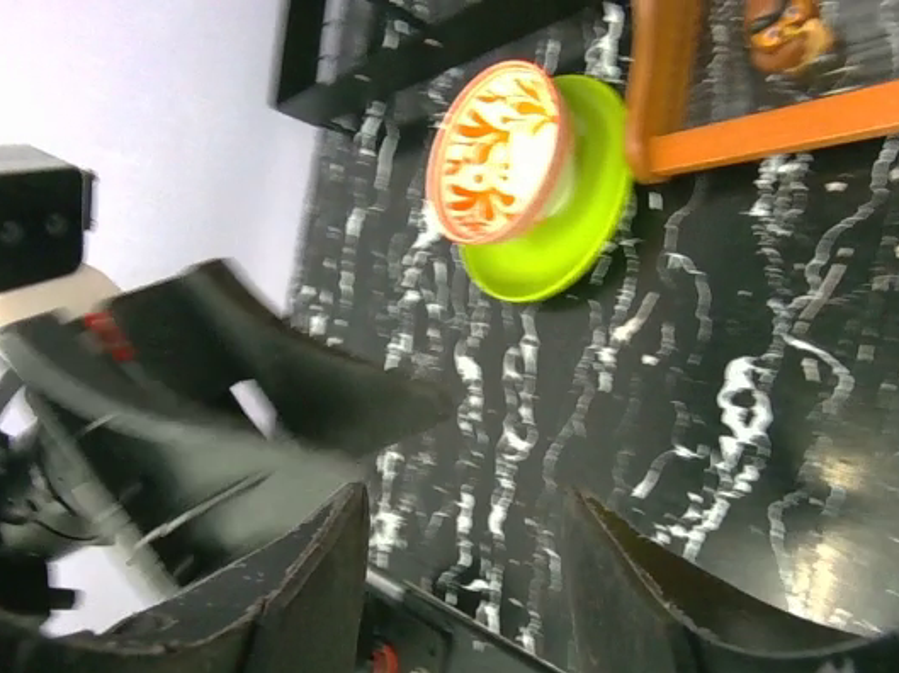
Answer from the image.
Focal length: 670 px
### How much more forward travel do the fingers need to be level with the brown figurine? In cm, please. Answer in JSON.
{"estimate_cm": 22.7}

### Report the distance the green plate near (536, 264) lies ahead of the fingertips along the gripper's heading. In cm, please. Answer in JSON.
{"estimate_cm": 28.5}

### fingers to the patterned bowl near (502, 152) how far
In cm, please. Answer in JSON.
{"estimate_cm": 36.9}

### Should you shift left or right to be lined up with the brown figurine? Answer in JSON.
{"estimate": "right"}

### what sideways move puts the gripper in line with the green plate? In cm, please. Answer in JSON. Count right as positive.
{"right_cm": 4.6}

